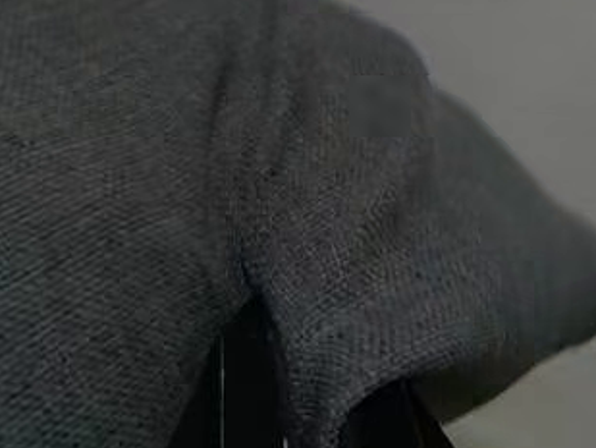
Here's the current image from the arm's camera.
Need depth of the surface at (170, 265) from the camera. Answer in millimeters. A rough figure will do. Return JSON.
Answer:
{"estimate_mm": 98}
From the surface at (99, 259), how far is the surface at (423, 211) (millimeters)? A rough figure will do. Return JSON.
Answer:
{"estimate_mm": 46}
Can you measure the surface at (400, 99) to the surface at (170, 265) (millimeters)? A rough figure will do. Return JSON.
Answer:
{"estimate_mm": 54}
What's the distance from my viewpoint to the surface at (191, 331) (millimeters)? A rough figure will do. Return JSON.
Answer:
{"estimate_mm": 94}
